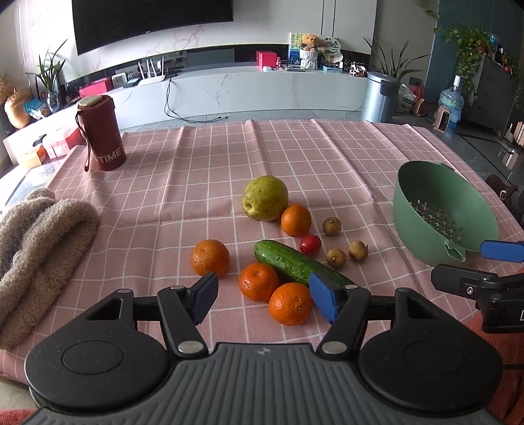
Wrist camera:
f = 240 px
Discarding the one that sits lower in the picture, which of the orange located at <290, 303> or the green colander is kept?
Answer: the green colander
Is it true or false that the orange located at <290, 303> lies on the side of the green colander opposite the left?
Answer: false
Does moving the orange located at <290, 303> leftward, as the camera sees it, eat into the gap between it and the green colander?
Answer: no
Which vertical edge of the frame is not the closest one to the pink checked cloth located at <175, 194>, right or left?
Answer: right
